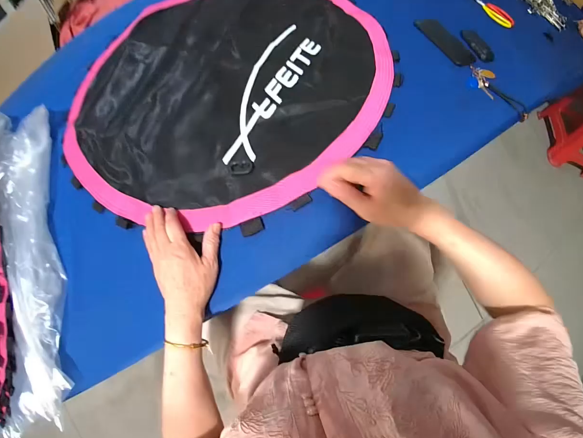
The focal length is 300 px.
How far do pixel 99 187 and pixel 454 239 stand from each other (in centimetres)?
58.4

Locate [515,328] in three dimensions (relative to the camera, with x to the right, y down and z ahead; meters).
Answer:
(0.251, 0.123, 0.244)

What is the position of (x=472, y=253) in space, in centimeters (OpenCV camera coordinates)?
(22.3, 4.2, 31.6)

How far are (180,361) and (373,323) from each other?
276mm

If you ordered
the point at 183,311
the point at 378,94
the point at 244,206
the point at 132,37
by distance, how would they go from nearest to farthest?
the point at 183,311 < the point at 244,206 < the point at 378,94 < the point at 132,37

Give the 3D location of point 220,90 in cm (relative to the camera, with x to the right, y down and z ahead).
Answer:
(-13.7, -24.4, 51.6)

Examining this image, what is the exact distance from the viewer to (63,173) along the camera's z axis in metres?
0.484

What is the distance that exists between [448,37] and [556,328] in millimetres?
664

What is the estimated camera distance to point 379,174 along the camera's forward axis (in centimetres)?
35.2

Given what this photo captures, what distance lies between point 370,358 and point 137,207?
16.42 inches

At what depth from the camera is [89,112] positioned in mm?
515

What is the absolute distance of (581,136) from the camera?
112.5cm

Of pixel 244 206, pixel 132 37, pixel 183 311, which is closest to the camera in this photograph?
pixel 183 311

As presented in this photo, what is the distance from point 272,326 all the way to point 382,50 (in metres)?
0.598

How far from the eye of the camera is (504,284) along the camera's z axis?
0.289 m

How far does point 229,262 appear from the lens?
446 millimetres

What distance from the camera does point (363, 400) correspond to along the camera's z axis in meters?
0.217

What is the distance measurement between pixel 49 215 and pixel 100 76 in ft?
1.154

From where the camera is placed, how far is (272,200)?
43.4 cm

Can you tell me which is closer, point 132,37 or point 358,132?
point 358,132

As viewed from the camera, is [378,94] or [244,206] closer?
[244,206]

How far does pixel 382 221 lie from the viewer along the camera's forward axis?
35.6 centimetres

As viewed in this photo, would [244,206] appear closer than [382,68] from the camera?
Yes
